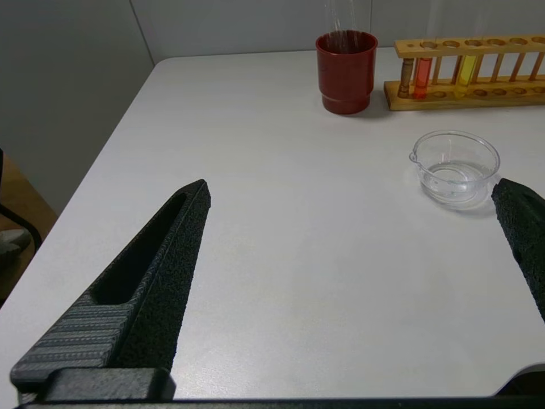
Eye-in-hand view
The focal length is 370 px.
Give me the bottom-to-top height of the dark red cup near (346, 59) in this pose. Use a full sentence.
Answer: The dark red cup near (346, 59) rises 8.2 cm from the table.
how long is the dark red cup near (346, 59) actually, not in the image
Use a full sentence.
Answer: Taking its longest dimension, the dark red cup near (346, 59) measures about 11.3 cm.
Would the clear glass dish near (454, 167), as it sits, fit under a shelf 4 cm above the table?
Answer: yes
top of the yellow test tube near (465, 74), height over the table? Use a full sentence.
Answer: Measured up from the table, the highest point of the yellow test tube near (465, 74) is at 5.5 cm.
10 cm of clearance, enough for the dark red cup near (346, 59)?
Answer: yes
